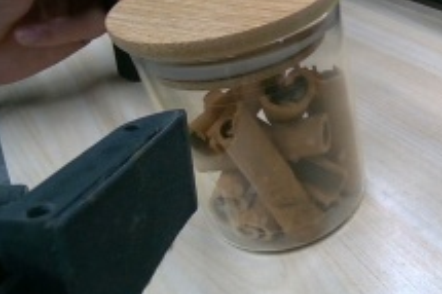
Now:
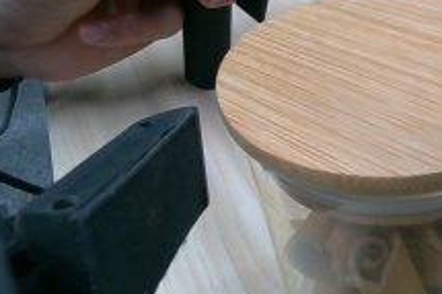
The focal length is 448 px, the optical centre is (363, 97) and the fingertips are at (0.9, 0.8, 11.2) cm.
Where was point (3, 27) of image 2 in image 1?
out of view
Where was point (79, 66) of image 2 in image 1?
[19, 68]
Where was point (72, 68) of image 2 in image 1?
[14, 71]
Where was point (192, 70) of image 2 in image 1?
[124, 64]
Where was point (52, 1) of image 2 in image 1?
out of view
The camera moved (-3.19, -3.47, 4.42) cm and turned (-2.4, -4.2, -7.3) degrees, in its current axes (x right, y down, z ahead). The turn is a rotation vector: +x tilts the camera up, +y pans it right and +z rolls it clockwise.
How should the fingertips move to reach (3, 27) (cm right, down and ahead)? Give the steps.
Match in image 1: out of view, so can't triangulate
Depth ≈ 18.5 cm
Right of the camera = (x − centre x) × depth / focal length = (3 − 363) × 18.5 / 448 = -14.9 cm
Down from the camera = (y − centre y) × depth / focal length = (27 − 97) × 18.5 / 448 = -2.9 cm
From the fingertips = (right, down, depth) − fingertips = (-14.9, -2.9, 18.5) − (0.9, 0.8, 11.2) = (-15.8, -3.7, 7.3) cm
Between the fingers? no
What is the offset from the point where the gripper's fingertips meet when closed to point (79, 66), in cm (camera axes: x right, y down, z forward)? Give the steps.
Match in image 1: (19, 68)
Lens distortion: small
With the camera's turn undone = (19, 68) rotated by (2.4, 4.2, 7.3) degrees = (74, 12)
Parallax in y = 12 − 66 = -54 px
Pixels from centre = 12 − 97 = -85 px
Depth = (focal length × move down − pixels from centre × move ahead) / parallax = (448 × (-3.47) − (-85) × 4.42) / (-54) = (-1554.56 − (-375.7)) / (-54) = -1178.86 / (-54) = 21.8 cm
Right of the camera = (x − centre x) × depth / focal length = (79 − 363) × 21.8 / 448 = -13.8 cm
Down from the camera = (y − centre y) × depth / focal length = (66 − 97) × 21.8 / 448 = -1.5 cm
From the fingertips = (right, down, depth) − fingertips = (-13.8, -1.5, 21.8) − (0.9, 0.8, 11.2) = (-14.7, -2.3, 10.6) cm
Between the fingers? no
